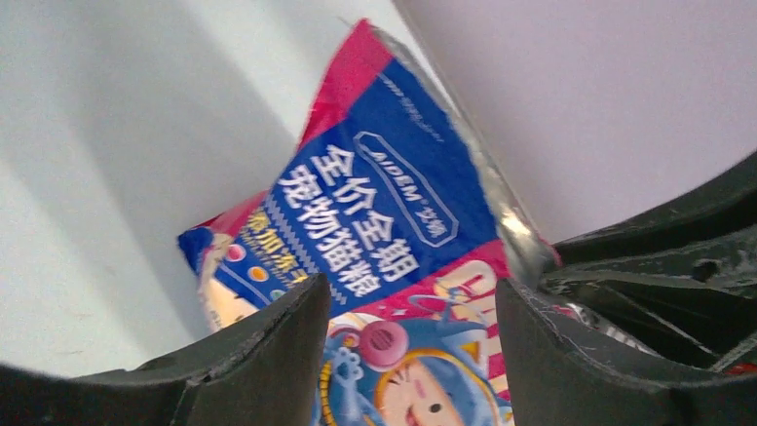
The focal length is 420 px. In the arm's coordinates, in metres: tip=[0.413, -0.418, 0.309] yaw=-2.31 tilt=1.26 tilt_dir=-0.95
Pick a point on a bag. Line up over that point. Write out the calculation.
Bag: pixel (380, 206)
Going straight down, the gripper lands at: (233, 338)
Error right in the picture ~ 0.019 m
Error up in the picture ~ 0.054 m
Picture right, in the arm's axes = (cos(yaw), sin(yaw)) = (cos(-2.31), sin(-2.31)) = (-0.674, -0.739)
Picture up, in the arm's axes = (-sin(yaw), cos(yaw)) = (0.739, -0.674)
Move = error right * picture right + error up * picture up = 0.019 * (-0.674, -0.739) + 0.054 * (0.739, -0.674) = (0.027, -0.050) m
Goal = tip + move = (0.413, -0.418) + (0.027, -0.050) = (0.440, -0.468) m
Length of the move = sqrt(0.027**2 + (-0.050)**2) = 0.057 m
Already lined up (within 0.02 m)? 0.057 >= 0.02, so no
